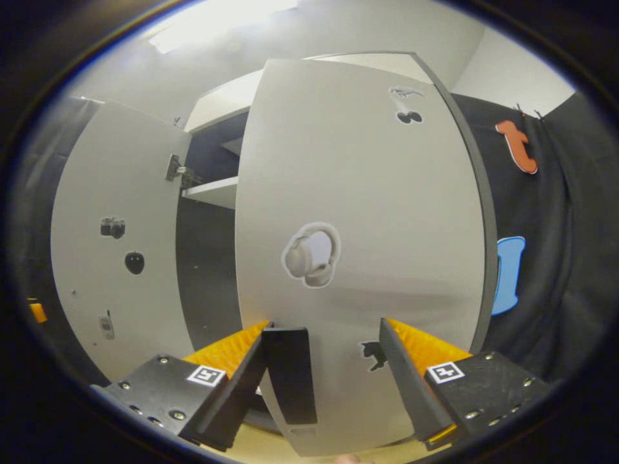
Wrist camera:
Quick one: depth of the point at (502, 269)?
Roughly 17.5 inches.

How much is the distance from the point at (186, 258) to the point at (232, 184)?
Roughly 7.6 inches.

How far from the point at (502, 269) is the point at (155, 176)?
Roughly 37.4 inches.

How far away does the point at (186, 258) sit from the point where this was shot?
Roughly 14.2 inches.

